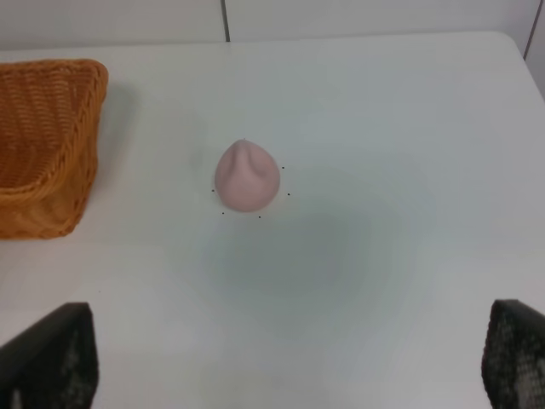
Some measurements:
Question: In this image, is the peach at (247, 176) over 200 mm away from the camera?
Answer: yes

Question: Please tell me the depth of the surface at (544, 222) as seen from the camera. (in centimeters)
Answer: 45.5 cm

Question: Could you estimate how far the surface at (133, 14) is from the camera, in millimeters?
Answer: 682 mm

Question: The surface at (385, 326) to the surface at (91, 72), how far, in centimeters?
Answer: 36.4 cm

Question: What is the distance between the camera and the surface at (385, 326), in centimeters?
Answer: 40.1 cm

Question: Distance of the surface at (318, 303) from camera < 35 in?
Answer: yes

